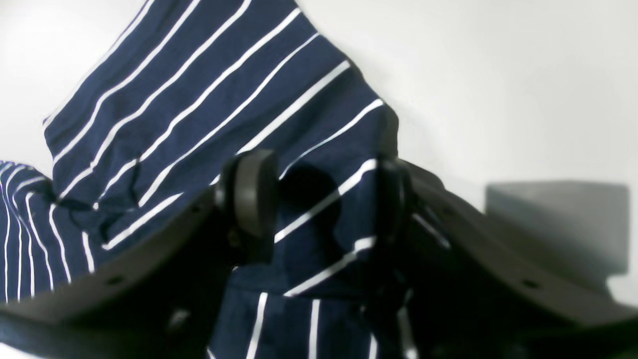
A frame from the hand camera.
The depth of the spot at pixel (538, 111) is 0.09 metres.
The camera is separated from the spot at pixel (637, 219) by 0.08 metres.
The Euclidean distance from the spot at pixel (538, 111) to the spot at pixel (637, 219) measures 0.04 metres.
